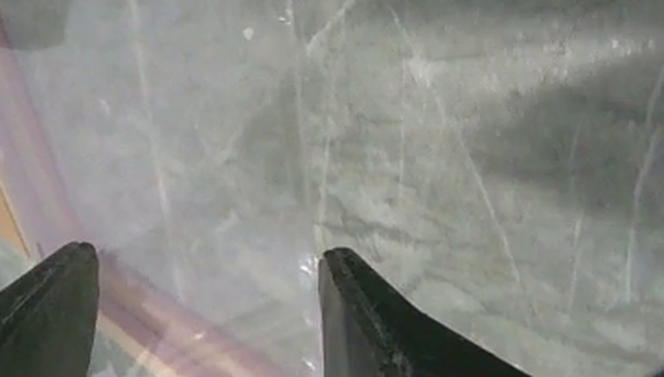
Prompt: Depth reading at the point at (302, 225) (centimetres)?
Response: approximately 21.3 centimeters

Prompt: Not the pixel distance, the real one: how far is the point at (493, 374) from the point at (302, 225) (centimetres)?
Response: approximately 12.8 centimeters

Prompt: If you stretched a string from the point at (648, 120) straight to the point at (460, 116), how long would it be (centimetres)?
Response: approximately 3.6 centimeters

Prompt: How far away from the viewer does the point at (206, 148) sit (centimetres)?
Response: approximately 23.1 centimeters

Prompt: What distance separates the point at (648, 120) from the camera (centimetres)?
Response: approximately 12.7 centimeters

Prompt: I'd like the distance from the camera to the point at (593, 118). Use centimetres.
Response: approximately 13.3 centimeters

Prompt: Could you check which is nearer to the camera, the point at (493, 374) or the point at (122, 234)?
Response: the point at (493, 374)

